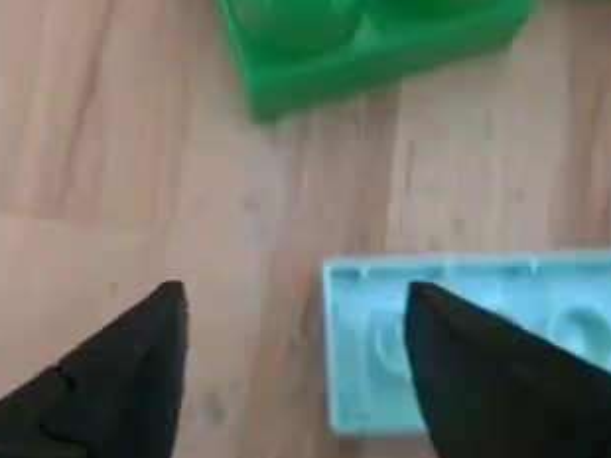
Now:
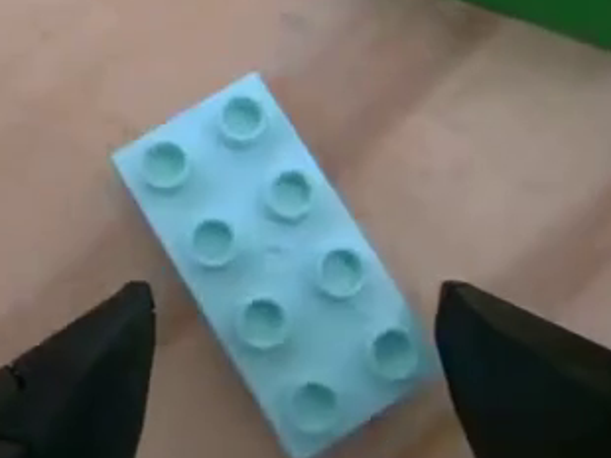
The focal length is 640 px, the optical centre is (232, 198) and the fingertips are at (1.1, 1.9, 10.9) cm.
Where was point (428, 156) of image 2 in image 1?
[427, 230]
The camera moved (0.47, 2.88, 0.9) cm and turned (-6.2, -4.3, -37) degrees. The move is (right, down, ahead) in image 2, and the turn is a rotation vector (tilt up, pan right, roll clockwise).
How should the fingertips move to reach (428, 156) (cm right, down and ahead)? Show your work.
In image 1: (427, 230)
Lens distortion: small
With the camera's turn undone = (427, 230) rotated by (6.2, 4.3, 37) degrees = (437, 293)
Parallax in y = 293 − 156 = 137 px
Pixels from centre = 293 − 198 = 95 px
Depth = (focal length × move down − pixels from centre × move ahead) ÷ parallax = (640 × 2.88 − 95 × 0.9) ÷ 137 = (1843.2 − 85.5) ÷ 137 = 1757.7 ÷ 137 = 12.8 cm
Right of the camera = (x − centre x) × depth ÷ focal length = (428 − 232) × 12.8 ÷ 640 = 3.9 cm
Down from the camera = (y − centre y) × depth ÷ focal length = (156 − 198) × 12.8 ÷ 640 = -0.8 cm
From the fingertips = (right, down, depth) − fingertips = (3.9, -0.8, 12.8) − (1.1, 1.9, 10.9) = (2.8, -2.7, 1.9) cm
Between the fingers? no
